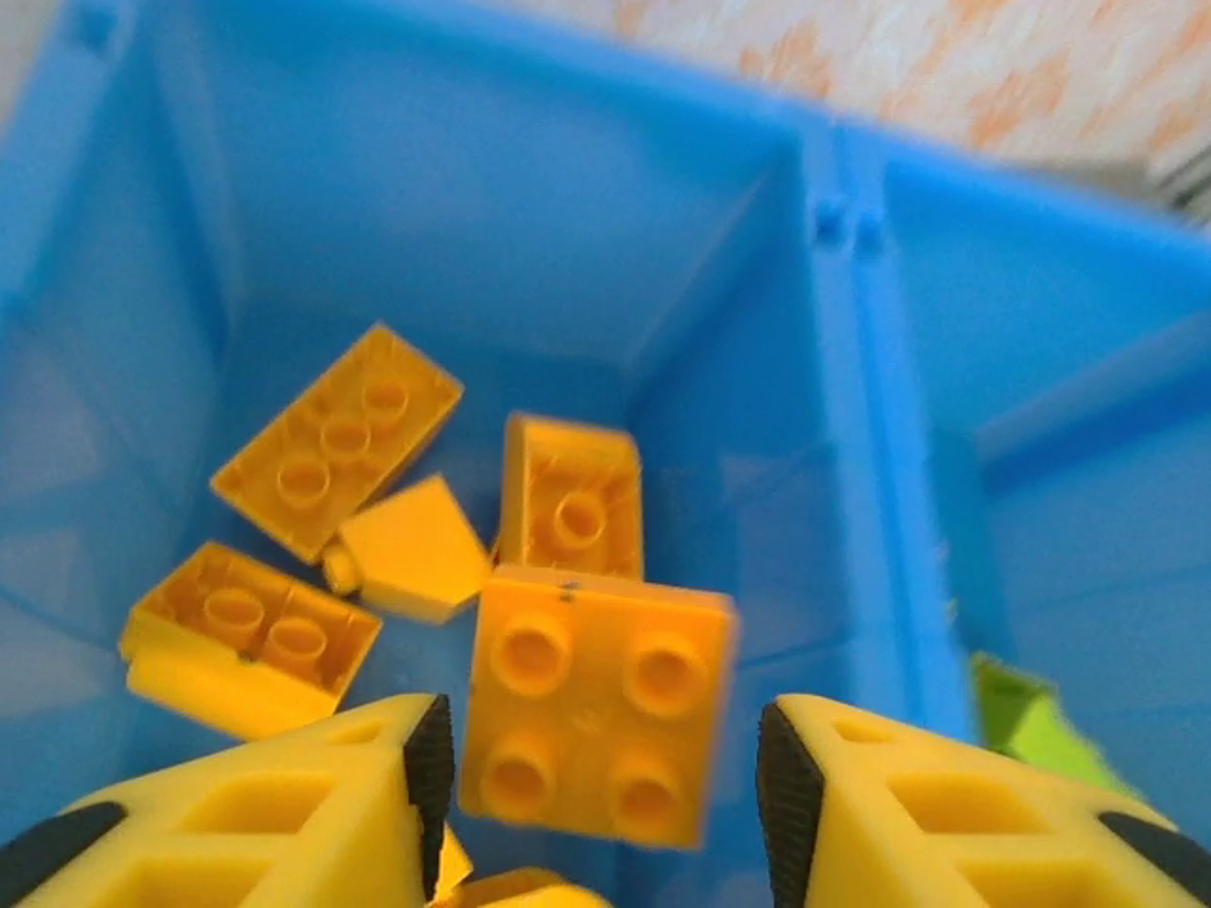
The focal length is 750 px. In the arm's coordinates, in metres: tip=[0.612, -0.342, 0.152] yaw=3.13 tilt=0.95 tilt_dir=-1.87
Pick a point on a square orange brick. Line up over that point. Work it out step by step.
Square orange brick: at (596, 704)
Where the gripper would land: (564, 741)
Gap right in the image ~ 0.005 m
Gap up in the image ~ 0.005 m
Image right, in the arm's axes = (cos(yaw), sin(yaw)) = (cos(3.13), sin(3.13)) = (-1.000, 0.012)
Image up, in the arm's axes = (-sin(yaw), cos(yaw)) = (-0.012, -1.000)
Move = gap right * image right + gap up * image up = 0.005 * (-1.000, 0.012) + 0.005 * (-0.012, -1.000) = (-0.005, -0.005) m
Target = tip + move = (0.612, -0.342) + (-0.005, -0.005) = (0.607, -0.347) m
Length of the move = sqrt((-0.005)**2 + (-0.005)**2) = 0.007 m
Lined up to begin with (within 0.02 m)? 0.007 < 0.02, so yes
